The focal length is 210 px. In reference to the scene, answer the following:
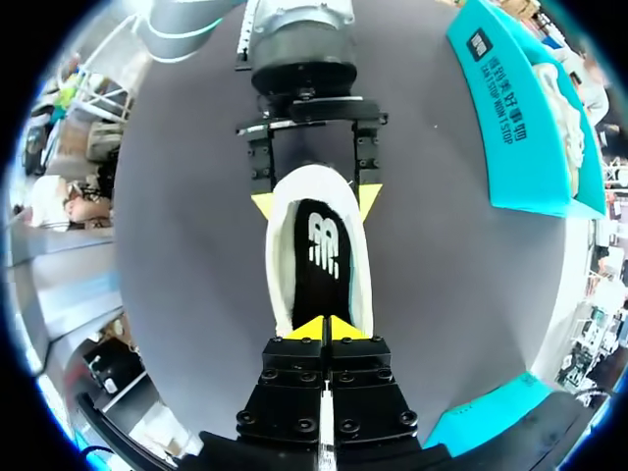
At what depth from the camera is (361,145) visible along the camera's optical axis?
0.540 feet

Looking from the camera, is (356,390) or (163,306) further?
(163,306)

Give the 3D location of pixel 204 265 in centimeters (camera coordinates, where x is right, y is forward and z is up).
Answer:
(-16.1, 23.5, -3.2)

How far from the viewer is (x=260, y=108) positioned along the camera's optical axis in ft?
0.709

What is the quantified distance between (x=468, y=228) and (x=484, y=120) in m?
0.171

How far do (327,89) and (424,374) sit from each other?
1.239ft

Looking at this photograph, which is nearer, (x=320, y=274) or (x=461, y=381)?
(x=320, y=274)

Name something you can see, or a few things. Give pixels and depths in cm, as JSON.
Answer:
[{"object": "black insole", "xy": [319, 255], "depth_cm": 18.6}]

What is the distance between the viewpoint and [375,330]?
24.4cm

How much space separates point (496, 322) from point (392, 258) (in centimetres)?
24.4

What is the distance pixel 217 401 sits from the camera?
258mm

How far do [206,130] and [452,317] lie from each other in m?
0.435

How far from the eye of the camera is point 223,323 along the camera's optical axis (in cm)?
24.2

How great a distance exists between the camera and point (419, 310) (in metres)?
0.241

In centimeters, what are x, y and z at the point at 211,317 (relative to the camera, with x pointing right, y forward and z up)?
(-16.2, 24.1, -10.6)

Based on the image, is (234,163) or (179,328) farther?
(179,328)

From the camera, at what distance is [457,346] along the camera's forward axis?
0.248m

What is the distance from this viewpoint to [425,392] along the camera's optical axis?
0.256 m
